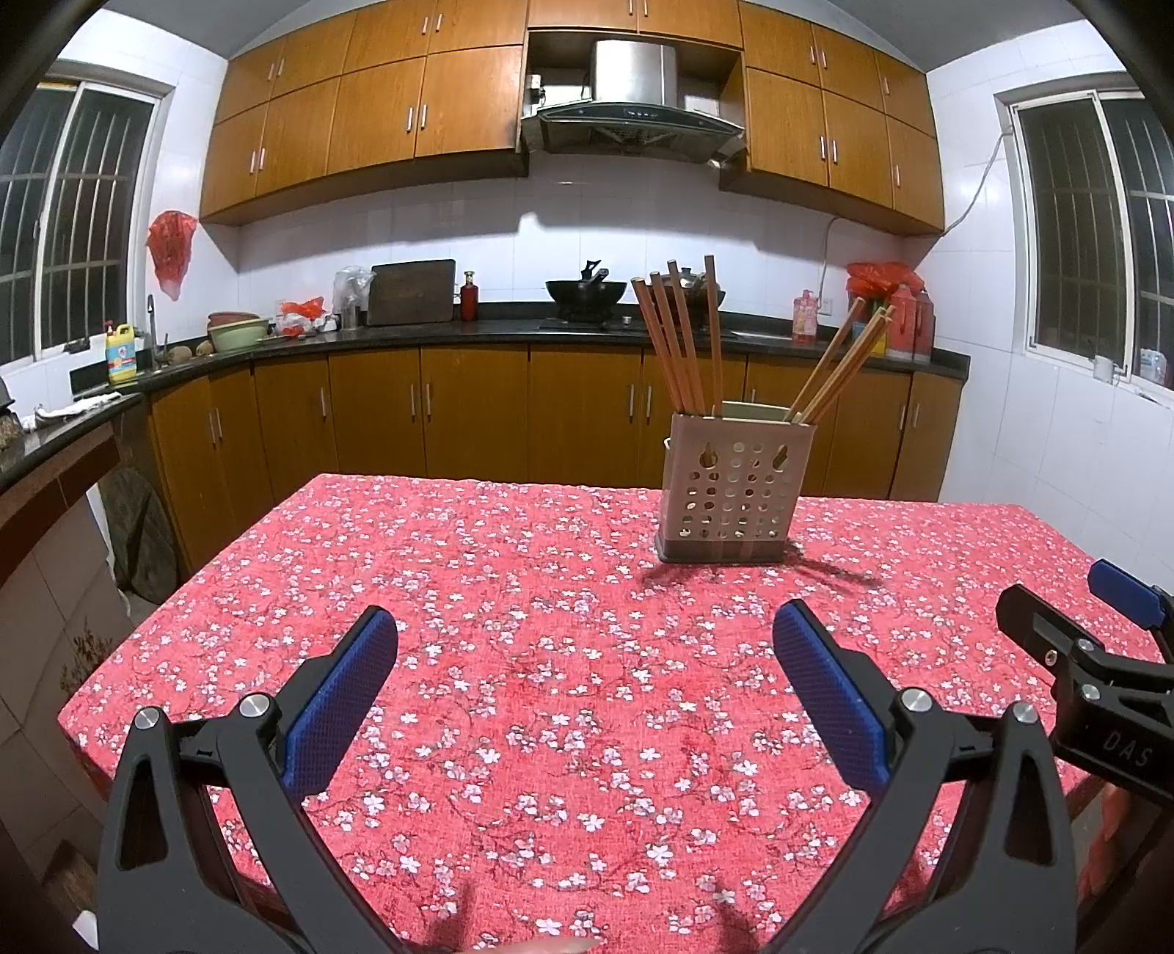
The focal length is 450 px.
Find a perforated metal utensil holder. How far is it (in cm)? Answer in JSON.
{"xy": [735, 472], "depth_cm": 38.6}
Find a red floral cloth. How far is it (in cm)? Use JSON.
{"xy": [588, 746], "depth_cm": 22.7}
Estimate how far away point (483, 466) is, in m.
1.608
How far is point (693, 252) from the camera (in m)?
1.874
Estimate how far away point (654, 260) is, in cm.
188.8
